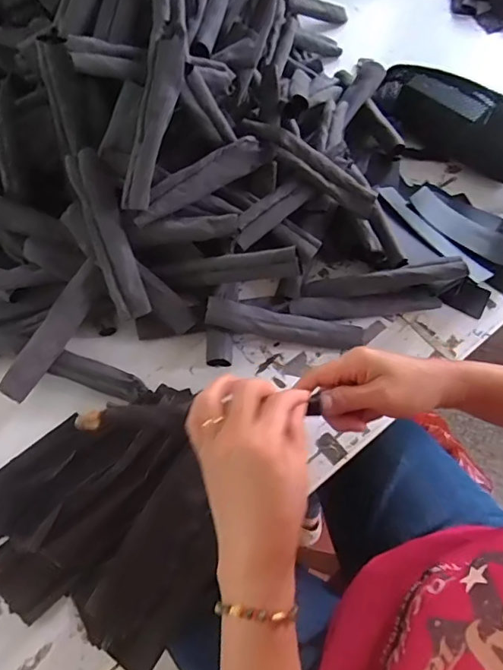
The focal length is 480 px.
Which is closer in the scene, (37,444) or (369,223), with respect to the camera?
(37,444)

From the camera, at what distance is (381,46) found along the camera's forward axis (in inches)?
40.00

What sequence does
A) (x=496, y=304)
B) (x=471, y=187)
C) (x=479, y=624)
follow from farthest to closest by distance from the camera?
(x=471, y=187)
(x=496, y=304)
(x=479, y=624)

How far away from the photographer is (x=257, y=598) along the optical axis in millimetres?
312

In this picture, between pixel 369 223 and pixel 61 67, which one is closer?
pixel 61 67

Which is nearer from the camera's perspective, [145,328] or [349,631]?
[349,631]

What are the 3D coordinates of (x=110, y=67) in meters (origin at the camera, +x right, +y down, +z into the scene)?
(-0.138, -0.261, 0.462)

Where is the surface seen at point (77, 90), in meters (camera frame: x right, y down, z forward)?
(-0.185, -0.261, 0.505)

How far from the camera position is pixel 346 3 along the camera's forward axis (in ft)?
4.95

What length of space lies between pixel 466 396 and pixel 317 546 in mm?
694

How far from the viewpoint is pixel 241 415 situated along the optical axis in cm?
34.5

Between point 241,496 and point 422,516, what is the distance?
0.33m

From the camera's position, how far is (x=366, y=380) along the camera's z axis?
414 mm

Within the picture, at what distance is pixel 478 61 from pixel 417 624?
107.3 centimetres

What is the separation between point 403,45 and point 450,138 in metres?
0.42

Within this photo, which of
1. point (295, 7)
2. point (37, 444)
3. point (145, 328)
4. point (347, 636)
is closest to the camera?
point (347, 636)

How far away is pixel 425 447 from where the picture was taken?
0.59m

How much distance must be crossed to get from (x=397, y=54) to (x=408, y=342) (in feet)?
2.50

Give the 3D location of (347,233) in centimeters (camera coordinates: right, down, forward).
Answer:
(11.8, -12.5, 58.9)

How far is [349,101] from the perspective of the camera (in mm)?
675

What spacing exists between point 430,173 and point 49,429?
2.122 feet

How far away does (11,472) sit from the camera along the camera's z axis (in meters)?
0.49

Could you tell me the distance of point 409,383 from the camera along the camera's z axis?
40.3 centimetres
